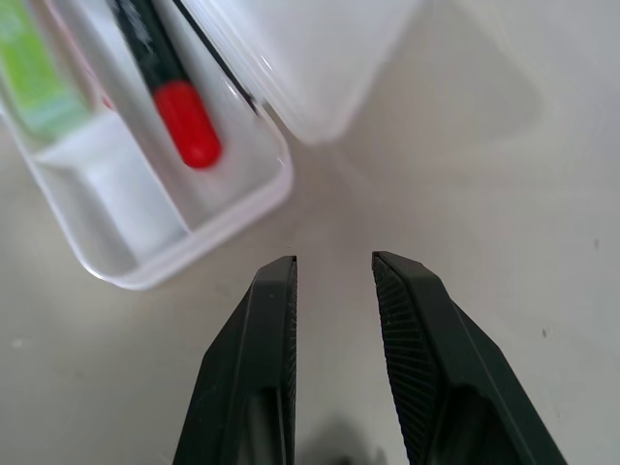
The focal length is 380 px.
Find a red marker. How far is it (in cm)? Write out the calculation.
Position in the image: (177, 99)
Opposite edges: (149, 88), (185, 71)
Apparent size = √((185 − 149)² + (88 − 71)²) = 40 px
Actual size ≈ 1.6 cm
Distance from the camera = focal length × actual size ÷ apparent size = 380 × 1.6 ÷ 40 = 15.2 cm
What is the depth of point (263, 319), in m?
0.069
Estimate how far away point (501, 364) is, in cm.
6.2
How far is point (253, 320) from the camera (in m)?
0.068
